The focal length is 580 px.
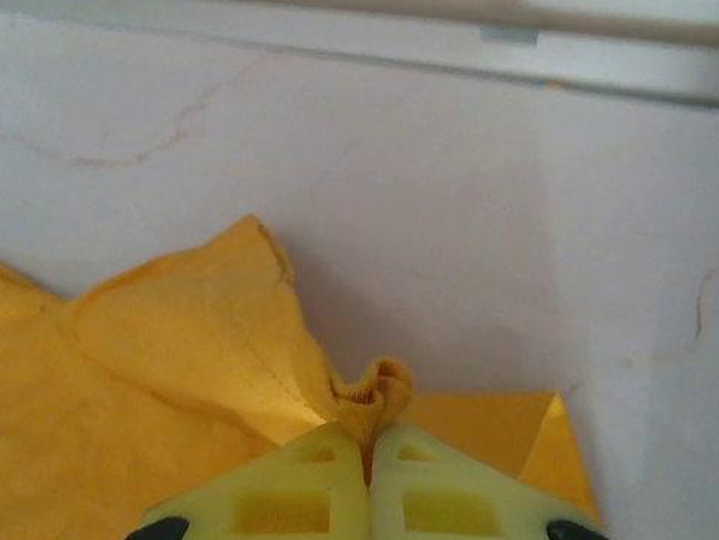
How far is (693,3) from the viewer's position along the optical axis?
0.205 metres

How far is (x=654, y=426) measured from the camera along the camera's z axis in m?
0.199

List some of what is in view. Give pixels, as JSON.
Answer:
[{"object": "bunched hem", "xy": [375, 396]}]

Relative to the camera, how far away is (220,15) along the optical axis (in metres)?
0.261

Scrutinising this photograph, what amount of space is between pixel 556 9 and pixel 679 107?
0.060 meters

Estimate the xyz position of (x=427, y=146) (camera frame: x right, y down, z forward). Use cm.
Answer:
(2.7, -4.9, 23.0)

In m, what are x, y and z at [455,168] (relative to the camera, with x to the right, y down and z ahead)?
(0.038, -0.040, 0.226)

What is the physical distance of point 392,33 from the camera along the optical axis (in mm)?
244

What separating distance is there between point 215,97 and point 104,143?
2.19 inches

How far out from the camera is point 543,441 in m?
0.199

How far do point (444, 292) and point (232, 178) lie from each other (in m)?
0.101

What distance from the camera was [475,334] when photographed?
0.215 metres

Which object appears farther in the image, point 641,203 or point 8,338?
point 8,338

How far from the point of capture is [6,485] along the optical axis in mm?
240

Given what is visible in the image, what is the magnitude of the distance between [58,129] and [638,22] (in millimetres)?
254

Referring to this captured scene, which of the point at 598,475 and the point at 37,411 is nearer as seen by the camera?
the point at 598,475

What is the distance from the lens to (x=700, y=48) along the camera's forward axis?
0.218m
